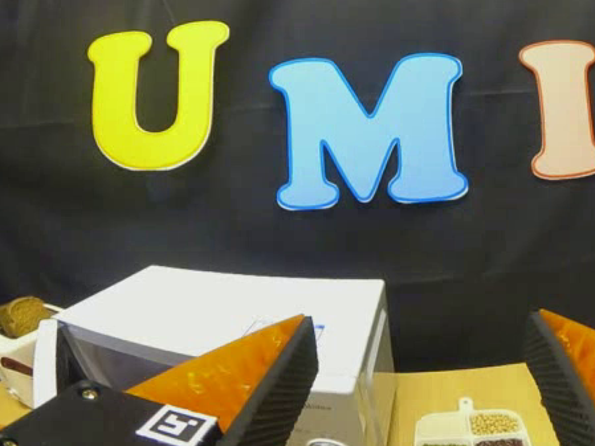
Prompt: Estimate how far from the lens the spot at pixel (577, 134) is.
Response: About 0.611 m.

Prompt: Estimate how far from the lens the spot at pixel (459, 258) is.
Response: About 0.718 m.

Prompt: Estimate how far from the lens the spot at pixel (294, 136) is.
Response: About 0.729 m.

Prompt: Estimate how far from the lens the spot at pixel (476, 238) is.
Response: About 0.703 m.

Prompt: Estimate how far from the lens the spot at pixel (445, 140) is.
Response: About 0.674 m.

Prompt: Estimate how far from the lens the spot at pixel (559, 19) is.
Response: About 0.568 m.

